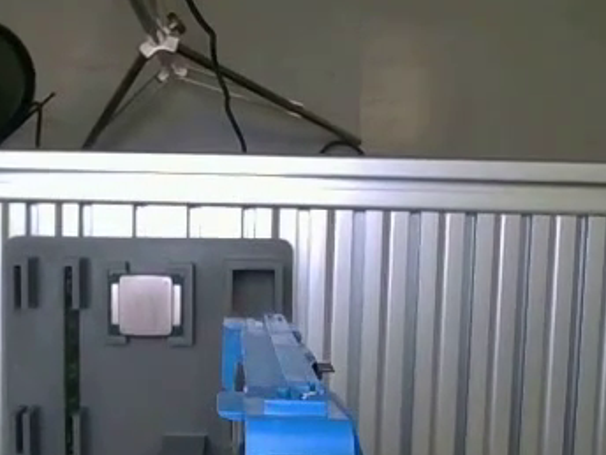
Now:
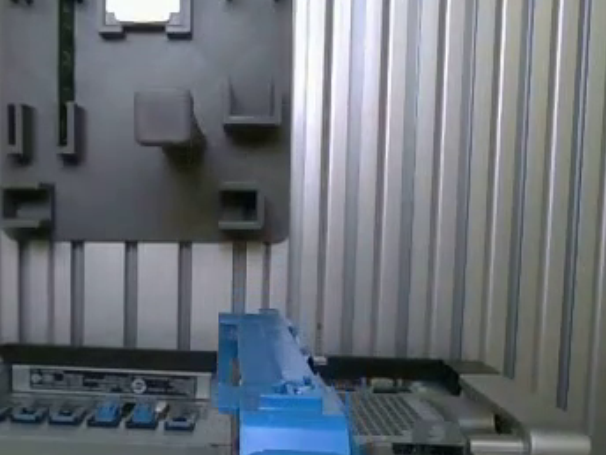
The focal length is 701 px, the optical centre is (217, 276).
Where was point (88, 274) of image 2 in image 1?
out of view
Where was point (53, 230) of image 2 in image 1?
out of view
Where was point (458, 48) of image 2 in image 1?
[452, 351]
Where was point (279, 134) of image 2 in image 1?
hidden
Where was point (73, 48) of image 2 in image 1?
[78, 354]
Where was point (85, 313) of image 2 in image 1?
out of view
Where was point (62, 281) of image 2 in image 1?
out of view
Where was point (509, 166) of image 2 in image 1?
out of view
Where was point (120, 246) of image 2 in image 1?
out of view
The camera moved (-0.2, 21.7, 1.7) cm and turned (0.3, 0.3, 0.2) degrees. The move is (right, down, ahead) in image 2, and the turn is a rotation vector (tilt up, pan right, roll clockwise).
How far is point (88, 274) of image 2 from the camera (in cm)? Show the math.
In image 1: out of view, so can't triangulate
Depth by eye ~ 50.3 cm
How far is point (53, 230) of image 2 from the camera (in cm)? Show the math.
In image 1: out of view, so can't triangulate
Depth by eye ~ 49.6 cm
